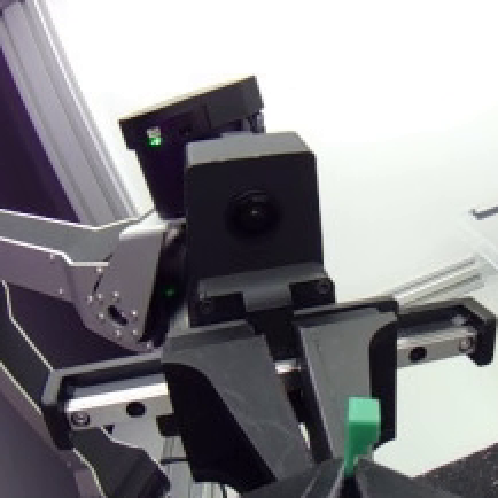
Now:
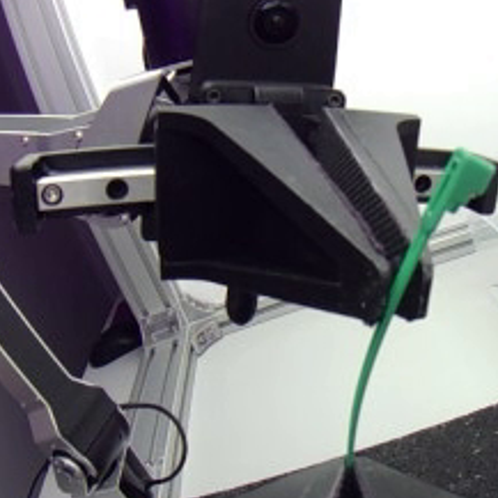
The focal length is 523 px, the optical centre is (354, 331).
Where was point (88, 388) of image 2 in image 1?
[130, 450]
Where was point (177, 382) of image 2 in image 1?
hidden
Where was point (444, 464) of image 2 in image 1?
[465, 497]
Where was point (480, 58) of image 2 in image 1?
[478, 97]
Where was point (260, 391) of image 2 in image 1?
hidden
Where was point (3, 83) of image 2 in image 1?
[12, 135]
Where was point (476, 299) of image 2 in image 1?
hidden
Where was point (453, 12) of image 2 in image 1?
[448, 54]
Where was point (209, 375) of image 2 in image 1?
hidden
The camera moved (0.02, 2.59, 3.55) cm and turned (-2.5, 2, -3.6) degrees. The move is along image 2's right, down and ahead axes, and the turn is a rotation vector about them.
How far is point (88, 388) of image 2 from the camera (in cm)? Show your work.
In image 1: (130, 450)
Lens distortion: too large to triangulate
Depth by eye ≈ 44.2 cm
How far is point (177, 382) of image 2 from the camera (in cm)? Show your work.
In image 1: hidden, so can't triangulate
Depth by eye ≈ 66.9 cm
